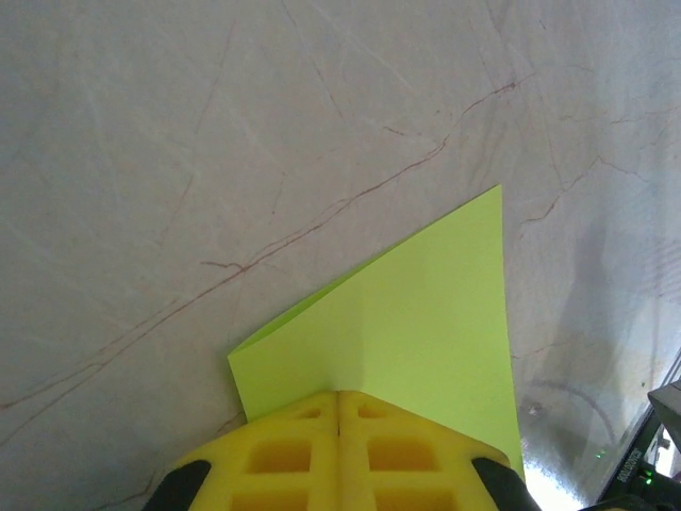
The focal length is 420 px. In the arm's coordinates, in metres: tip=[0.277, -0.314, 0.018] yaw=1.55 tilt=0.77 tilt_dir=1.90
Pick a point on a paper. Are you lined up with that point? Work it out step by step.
Paper: pixel (408, 330)
Where the gripper would land, going straight down: (332, 411)
Gap right in the image ≈ 0.024 m
Gap up in the image ≈ 0.013 m
Image right, in the arm's axes = (cos(yaw), sin(yaw)) = (cos(1.55), sin(1.55)) = (0.021, 1.000)
Image up, in the arm's axes = (-sin(yaw), cos(yaw)) = (-1.000, 0.021)
Move = gap right × image right + gap up × image up = 0.024 × (0.021, 1.000) + 0.013 × (-1.000, 0.021) = (-0.012, 0.024) m
Goal = tip + move = (0.277, -0.314) + (-0.012, 0.024) = (0.265, -0.290) m
Distance to move = √((-0.012)² + 0.024²) = 0.027 m
Lined up (within 0.02 m)? 0.027 ≥ 0.02, so no
